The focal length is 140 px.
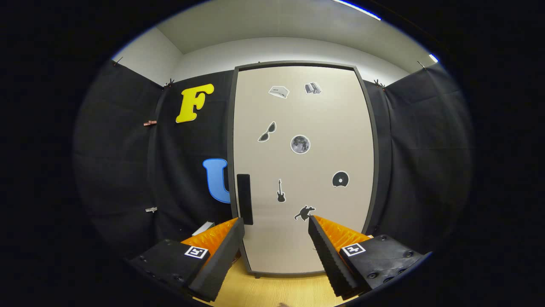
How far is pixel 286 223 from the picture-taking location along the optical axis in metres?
0.32

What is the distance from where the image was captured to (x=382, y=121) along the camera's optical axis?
0.80 metres

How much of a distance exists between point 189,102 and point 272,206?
107.1cm

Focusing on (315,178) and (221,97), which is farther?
(221,97)

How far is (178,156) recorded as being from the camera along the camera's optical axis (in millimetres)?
880

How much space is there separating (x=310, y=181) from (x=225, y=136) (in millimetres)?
724

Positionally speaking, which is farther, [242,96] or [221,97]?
[221,97]

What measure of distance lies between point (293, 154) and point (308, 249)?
1.017ft

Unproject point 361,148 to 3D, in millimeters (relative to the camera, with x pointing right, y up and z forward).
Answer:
(206, 29, 291)

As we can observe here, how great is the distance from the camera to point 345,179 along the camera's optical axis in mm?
297

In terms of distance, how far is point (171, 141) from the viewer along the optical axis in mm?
871

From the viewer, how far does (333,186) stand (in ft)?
0.99

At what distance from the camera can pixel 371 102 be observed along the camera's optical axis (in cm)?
86.3

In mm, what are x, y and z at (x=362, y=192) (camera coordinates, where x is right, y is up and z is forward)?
(214, -93, 288)

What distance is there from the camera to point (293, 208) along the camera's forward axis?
1.035ft

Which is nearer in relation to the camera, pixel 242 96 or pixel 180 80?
pixel 242 96

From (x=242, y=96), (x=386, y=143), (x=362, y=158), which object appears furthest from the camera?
(x=386, y=143)

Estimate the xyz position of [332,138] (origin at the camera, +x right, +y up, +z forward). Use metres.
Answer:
(0.132, 0.055, 0.304)

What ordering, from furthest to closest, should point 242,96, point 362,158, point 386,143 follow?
point 386,143 → point 242,96 → point 362,158

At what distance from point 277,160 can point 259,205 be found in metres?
0.13

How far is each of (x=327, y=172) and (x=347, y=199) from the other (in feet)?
0.31

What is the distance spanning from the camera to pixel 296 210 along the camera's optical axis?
1.032ft

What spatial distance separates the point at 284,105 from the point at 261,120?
0.232 feet
